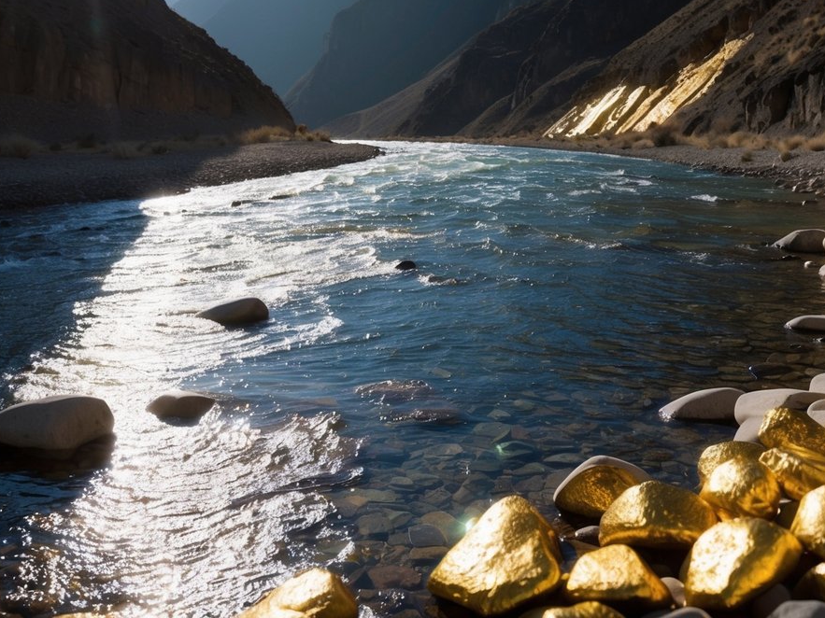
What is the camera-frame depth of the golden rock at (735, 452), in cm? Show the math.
Opposite edges: (698, 479), (765, 449)
Real size across the line of sight ≈ 30.7 cm
Size in the image = sqrt((765 - 698)^2 + (479 - 449)^2) = 73 px
Focal length ≈ 800 px
Depth = focal length * real size / size in the image = 800 * 30.7 / 73 = 336.4 cm
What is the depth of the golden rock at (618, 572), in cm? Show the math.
Opposite edges: (564, 588), (672, 599)
Real size across the line of sight ≈ 34.4 cm
Size in the image = sqrt((672 - 564)^2 + (599 - 588)^2) = 109 px
Depth = focal length * real size / size in the image = 800 * 34.4 / 109 = 252.5 cm
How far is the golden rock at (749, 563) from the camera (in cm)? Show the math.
Opposite edges: (686, 603), (793, 535)
Real size across the line of sight ≈ 39.1 cm
Size in the image = sqrt((793 - 686)^2 + (603 - 535)^2) = 127 px
Depth = focal length * real size / size in the image = 800 * 39.1 / 127 = 246.3 cm
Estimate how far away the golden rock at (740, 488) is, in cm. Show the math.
Opposite edges: (699, 493), (781, 493)
Real size across the line of sight ≈ 29.3 cm
Size in the image = 781 - 699 = 82 px
Depth = focal length * real size / size in the image = 800 * 29.3 / 82 = 285.9 cm
